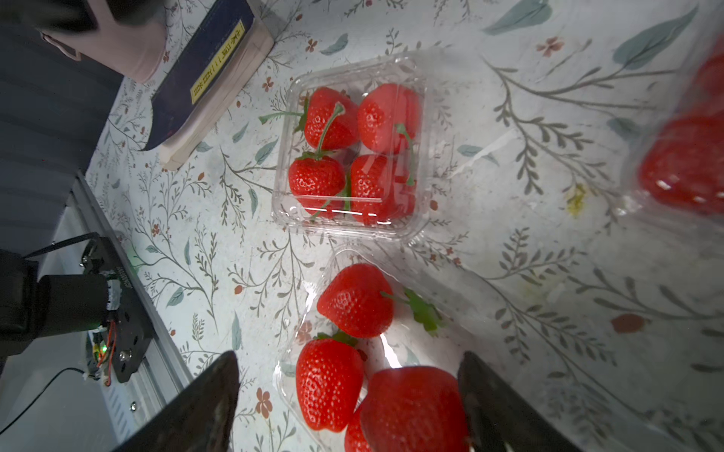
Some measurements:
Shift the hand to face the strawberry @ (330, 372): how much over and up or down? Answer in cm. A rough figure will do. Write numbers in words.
One centimetre to the left / four centimetres down.
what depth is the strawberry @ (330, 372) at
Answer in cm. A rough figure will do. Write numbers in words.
Fourteen centimetres.
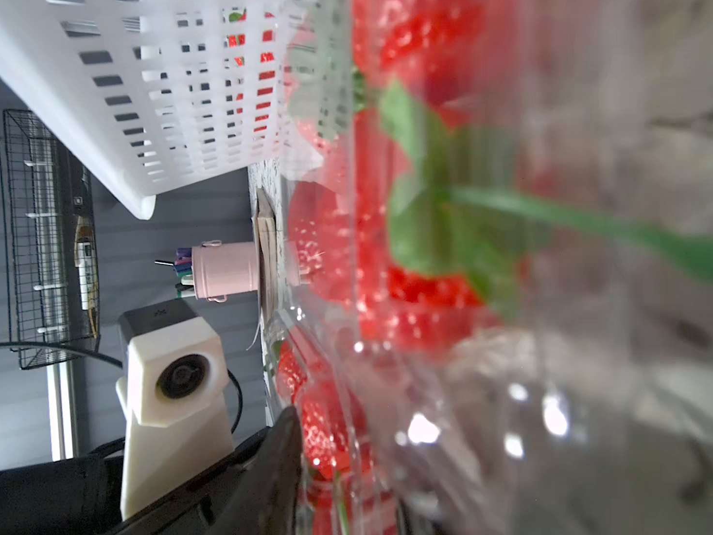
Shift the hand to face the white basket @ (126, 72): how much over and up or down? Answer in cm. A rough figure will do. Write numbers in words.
Nine centimetres to the left / eight centimetres up.
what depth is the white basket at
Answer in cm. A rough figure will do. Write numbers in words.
Thirteen centimetres.
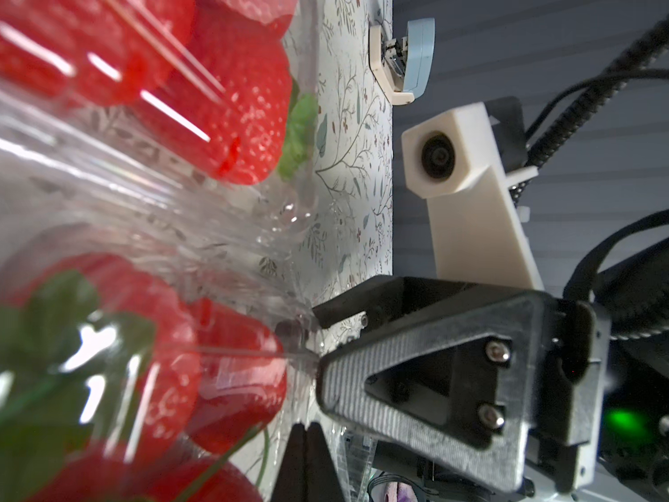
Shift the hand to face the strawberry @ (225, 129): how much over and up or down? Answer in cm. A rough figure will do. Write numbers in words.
Two centimetres to the left / eight centimetres up.
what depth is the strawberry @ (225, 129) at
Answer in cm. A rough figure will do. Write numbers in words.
Eight centimetres.
